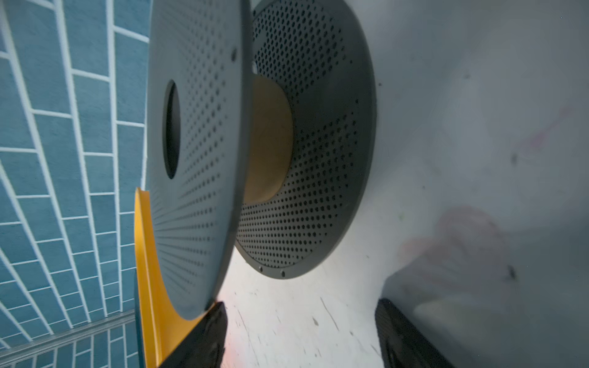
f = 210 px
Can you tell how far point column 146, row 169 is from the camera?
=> Its depth is about 41 centimetres.
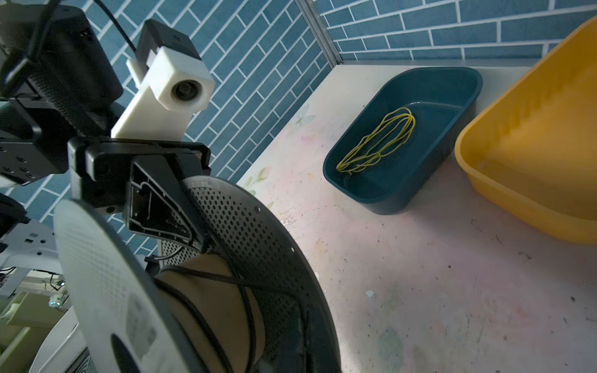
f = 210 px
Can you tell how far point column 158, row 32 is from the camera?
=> Its depth is about 13 centimetres.
